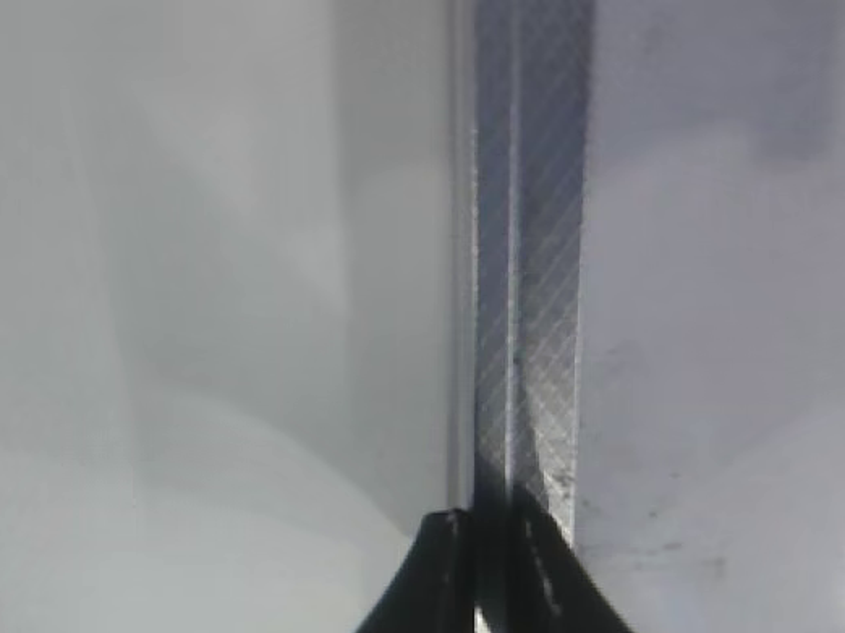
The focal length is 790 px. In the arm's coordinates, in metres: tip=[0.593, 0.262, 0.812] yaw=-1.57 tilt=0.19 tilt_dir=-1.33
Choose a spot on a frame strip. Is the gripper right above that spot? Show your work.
Frame strip: at (491, 552)
Going straight down, the gripper lands at: (460, 503)
Offset right in the image ≈ 0.002 m
Offset up in the image ≈ 0.002 m
Image right, in the arm's axes = (cos(yaw), sin(yaw)) = (cos(-1.57), sin(-1.57)) = (0.001, -1.000)
Image up, in the arm's axes = (-sin(yaw), cos(yaw)) = (1.000, 0.001)
Move = offset right * image right + offset up * image up = 0.002 * (0.001, -1.000) + 0.002 * (1.000, 0.001) = (0.002, -0.002) m
Target = tip + move = (0.593, 0.262) + (0.002, -0.002) = (0.595, 0.260) m
Length of the move = sqrt(0.002^2 + (-0.002)^2) = 0.003 m
Lined up (within 0.02 m)? 0.003 < 0.02, so yes
